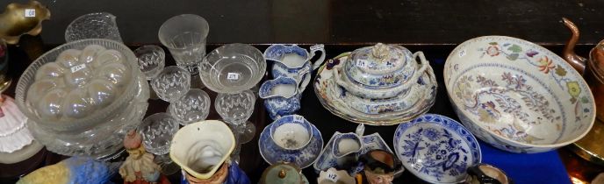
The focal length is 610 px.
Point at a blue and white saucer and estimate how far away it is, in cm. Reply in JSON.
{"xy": [290, 155], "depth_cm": 130.6}
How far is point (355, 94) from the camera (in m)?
1.389
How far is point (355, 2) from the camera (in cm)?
174.2
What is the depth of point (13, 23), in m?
1.516
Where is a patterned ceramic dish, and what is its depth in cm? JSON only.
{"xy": [518, 94], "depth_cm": 149.6}
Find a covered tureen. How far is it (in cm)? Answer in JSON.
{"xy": [386, 81], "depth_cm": 135.2}
